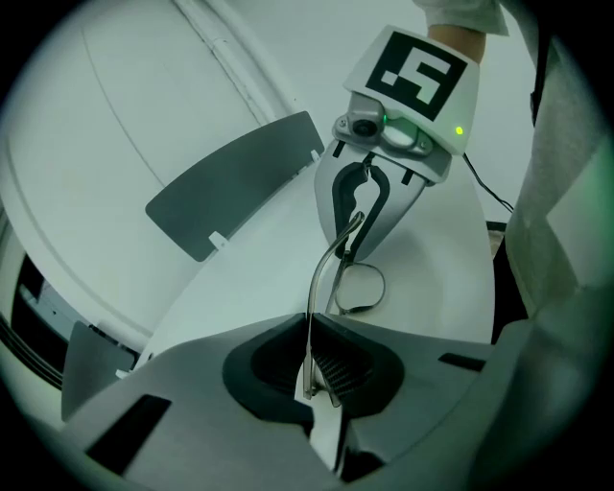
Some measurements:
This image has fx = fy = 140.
**Question:** What's the camera's distance to the round lens at pixel (361, 287)?
**Answer:** 6.0 in

**Question:** What's the z-distance of the point at (288, 298) from the camera?
**Answer:** 7.4 in

